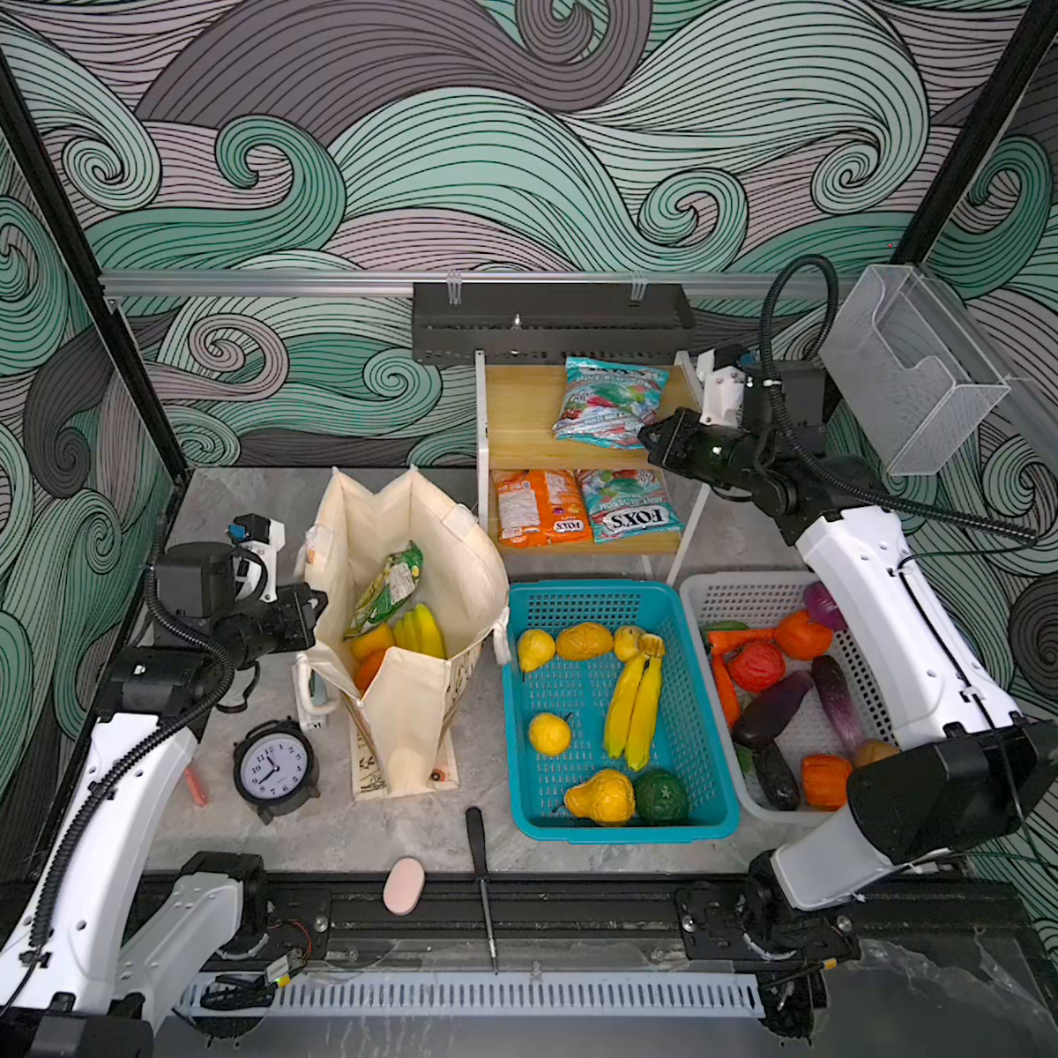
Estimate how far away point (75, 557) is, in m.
0.955
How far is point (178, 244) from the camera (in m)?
0.947
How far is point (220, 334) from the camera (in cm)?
105.9
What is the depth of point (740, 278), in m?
0.975
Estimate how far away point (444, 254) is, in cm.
96.0
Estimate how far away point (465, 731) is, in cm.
90.8
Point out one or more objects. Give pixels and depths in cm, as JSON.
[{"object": "peach fruit", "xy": [381, 638], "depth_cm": 93.7}, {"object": "large yellow banana bunch", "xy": [419, 630], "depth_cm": 92.5}, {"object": "cream canvas grocery bag", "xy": [407, 588], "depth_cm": 95.3}, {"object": "green yellow snack bag", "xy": [395, 582], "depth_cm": 93.8}, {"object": "small yellow banana bunch", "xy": [630, 716], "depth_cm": 89.2}, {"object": "black alarm clock", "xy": [275, 767], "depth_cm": 84.6}]
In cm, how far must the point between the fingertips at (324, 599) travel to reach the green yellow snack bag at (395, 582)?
19.3
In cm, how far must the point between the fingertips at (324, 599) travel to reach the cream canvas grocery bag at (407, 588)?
21.3
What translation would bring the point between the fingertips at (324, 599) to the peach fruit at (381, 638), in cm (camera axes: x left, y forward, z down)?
-4.6, 18.0, 7.9
